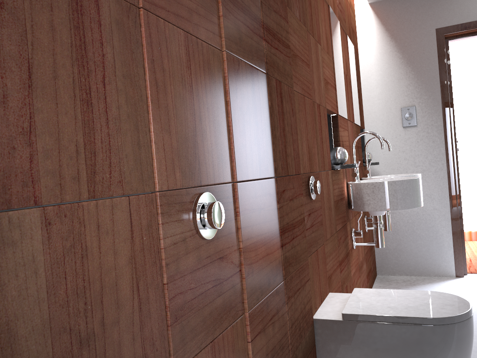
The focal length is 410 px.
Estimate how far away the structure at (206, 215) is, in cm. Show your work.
Opposite edges: (208, 192), (208, 239)
Real size ~ 9.8 cm
Size in pixels = 239 - 192 = 47 px
Depth = focal length * real size / size in pixels = 410 * 9.8 / 47 = 85.5 cm
